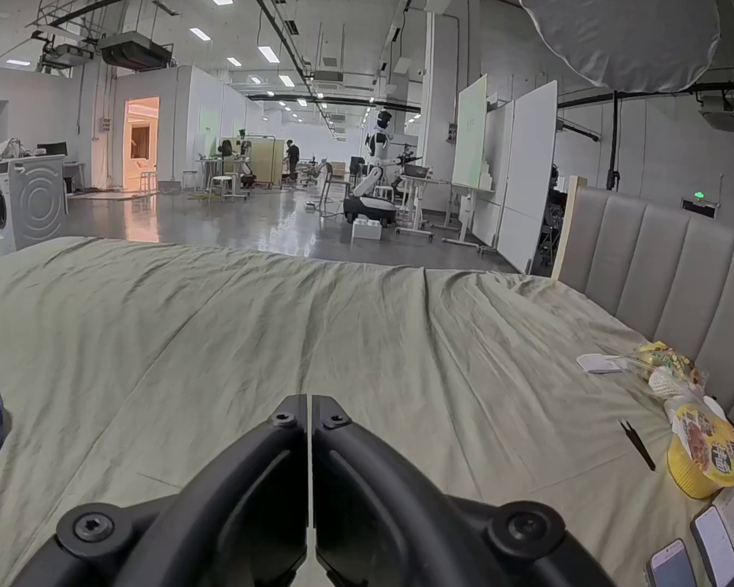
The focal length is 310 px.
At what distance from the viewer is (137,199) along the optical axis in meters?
4.66

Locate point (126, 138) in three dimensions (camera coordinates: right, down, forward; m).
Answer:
(-5.452, -3.561, 5.080)

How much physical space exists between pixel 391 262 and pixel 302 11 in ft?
22.09

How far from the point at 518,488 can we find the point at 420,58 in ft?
24.58

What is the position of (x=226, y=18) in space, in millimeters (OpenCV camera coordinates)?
(-2886, -6202, 4636)

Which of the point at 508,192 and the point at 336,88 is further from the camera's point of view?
the point at 336,88

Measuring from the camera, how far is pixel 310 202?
17.558 ft

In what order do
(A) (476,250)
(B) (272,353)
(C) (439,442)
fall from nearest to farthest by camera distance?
(C) (439,442) → (B) (272,353) → (A) (476,250)

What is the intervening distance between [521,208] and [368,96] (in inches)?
222.91

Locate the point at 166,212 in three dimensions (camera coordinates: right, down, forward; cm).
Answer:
(-299.3, -119.2, 390.0)

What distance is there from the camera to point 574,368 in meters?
0.52

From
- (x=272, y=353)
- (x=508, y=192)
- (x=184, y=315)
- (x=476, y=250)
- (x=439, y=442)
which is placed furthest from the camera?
(x=476, y=250)

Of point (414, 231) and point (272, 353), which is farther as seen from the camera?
point (414, 231)

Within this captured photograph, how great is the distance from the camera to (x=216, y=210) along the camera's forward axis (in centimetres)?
430.5

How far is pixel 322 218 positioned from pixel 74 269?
4.02 m

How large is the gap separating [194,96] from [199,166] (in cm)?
165.5

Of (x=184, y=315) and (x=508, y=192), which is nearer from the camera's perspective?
(x=184, y=315)

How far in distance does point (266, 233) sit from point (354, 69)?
18.902 ft

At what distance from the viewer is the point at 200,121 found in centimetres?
563.1

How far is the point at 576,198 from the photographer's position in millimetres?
923

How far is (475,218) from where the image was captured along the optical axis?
161.33 inches

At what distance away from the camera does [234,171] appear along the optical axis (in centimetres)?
561.7

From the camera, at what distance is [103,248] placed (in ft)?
2.44
